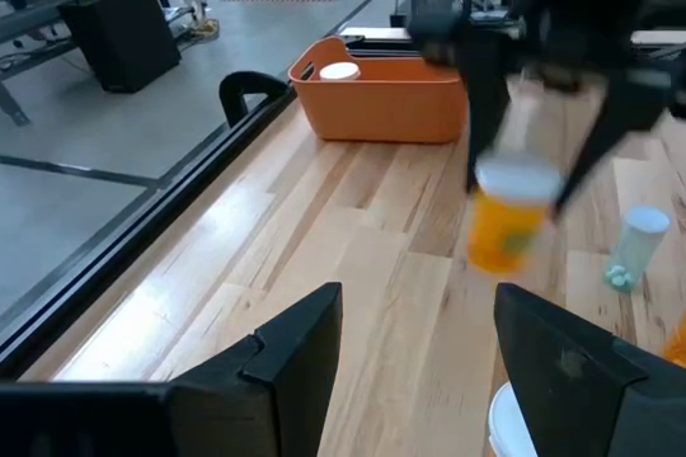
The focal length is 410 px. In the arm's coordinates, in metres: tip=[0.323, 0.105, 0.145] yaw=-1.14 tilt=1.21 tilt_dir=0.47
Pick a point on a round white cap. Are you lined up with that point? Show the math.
Round white cap: pixel (342, 70)
Going straight down, the gripper lands: below the picture
Offset right in the picture ≈ -0.071 m
Offset up in the picture ≈ 0.406 m
Picture right, in the arm's axes = (cos(yaw), sin(yaw)) = (cos(-1.14), sin(-1.14)) = (0.418, -0.909)
Picture up, in the arm's axes = (-sin(yaw), cos(yaw)) = (0.909, 0.418)
Move = offset right × picture right + offset up × picture up = -0.071 × (0.418, -0.909) + 0.406 × (0.909, 0.418) = (0.339, 0.234) m
Target = tip + move = (0.323, 0.105) + (0.339, 0.234) = (0.662, 0.339) m
Length of the move = √(0.339² + 0.234²) = 0.412 m
Lined up (within 0.02 m)? 0.412 ≥ 0.02, so no
